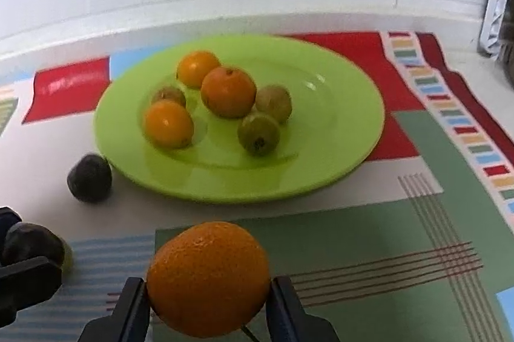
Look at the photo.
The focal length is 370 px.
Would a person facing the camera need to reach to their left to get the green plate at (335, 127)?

yes

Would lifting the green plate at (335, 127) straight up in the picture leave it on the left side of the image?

no

